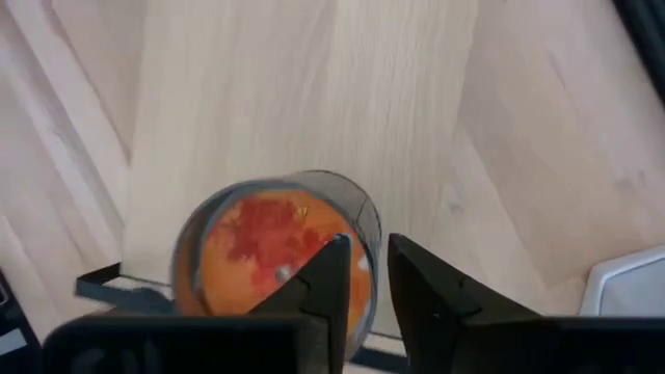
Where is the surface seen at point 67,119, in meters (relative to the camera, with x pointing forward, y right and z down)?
(0.387, -0.312, -0.081)

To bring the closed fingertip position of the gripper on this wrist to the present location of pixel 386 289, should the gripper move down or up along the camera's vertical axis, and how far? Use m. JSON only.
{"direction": "down", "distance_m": 0.042}

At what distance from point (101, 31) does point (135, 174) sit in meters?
0.261

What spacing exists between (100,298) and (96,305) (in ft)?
0.885

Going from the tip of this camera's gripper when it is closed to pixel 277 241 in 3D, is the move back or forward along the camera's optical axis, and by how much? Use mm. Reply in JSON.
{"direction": "forward", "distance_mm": 21}

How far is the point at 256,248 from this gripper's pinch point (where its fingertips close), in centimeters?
4.7

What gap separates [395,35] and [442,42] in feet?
0.086

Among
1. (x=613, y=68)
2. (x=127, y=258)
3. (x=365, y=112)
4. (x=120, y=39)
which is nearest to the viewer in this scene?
(x=365, y=112)

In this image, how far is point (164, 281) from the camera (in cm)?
22.2

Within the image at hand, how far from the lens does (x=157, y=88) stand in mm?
213

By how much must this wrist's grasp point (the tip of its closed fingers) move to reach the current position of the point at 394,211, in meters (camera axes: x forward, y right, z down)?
(0.088, 0.025, -0.006)

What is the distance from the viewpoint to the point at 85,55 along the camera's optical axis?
37.6cm

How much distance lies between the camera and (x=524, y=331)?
41 mm

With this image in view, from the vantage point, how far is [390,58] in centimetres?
19.1

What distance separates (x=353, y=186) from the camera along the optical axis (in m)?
0.194

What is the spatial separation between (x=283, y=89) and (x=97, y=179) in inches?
12.32

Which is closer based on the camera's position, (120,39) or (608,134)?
(608,134)

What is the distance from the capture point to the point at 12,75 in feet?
1.286

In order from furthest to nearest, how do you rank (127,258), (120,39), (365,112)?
(120,39)
(127,258)
(365,112)

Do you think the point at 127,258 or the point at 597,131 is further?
the point at 597,131

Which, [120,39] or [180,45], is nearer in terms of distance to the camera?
[180,45]

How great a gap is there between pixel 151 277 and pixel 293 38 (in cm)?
18.0

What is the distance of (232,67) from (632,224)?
0.377 metres

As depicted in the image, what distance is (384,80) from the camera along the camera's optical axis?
192mm

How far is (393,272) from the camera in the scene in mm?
96

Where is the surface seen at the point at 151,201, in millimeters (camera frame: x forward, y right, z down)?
(219, -120, 8)

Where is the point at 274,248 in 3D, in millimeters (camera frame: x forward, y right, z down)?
(130, -23, 23)
